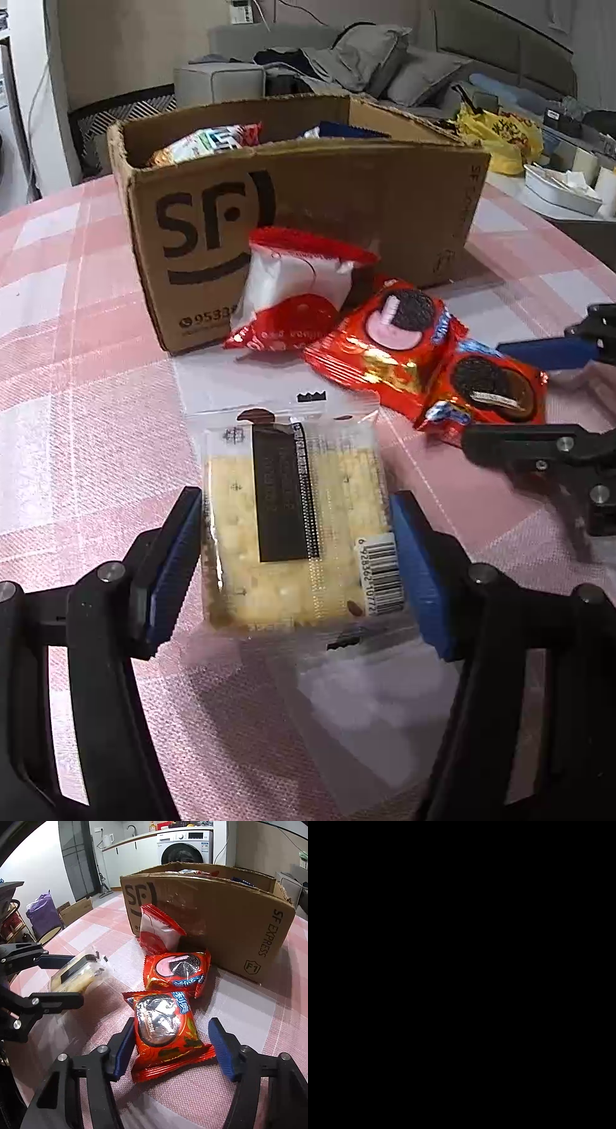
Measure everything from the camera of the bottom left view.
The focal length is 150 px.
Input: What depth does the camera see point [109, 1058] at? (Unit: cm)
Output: Approximately 7.2 cm.
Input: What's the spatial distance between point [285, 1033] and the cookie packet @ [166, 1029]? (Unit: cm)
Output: Approximately 15.2 cm.
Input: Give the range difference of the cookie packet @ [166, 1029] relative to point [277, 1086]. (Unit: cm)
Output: Approximately 7.3 cm.
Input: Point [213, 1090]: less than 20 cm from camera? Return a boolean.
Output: True
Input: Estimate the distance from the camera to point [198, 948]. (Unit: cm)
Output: Approximately 19.6 cm.
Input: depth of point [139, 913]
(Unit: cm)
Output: Approximately 22.0 cm.
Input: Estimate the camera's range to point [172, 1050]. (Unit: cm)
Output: Approximately 10.2 cm.
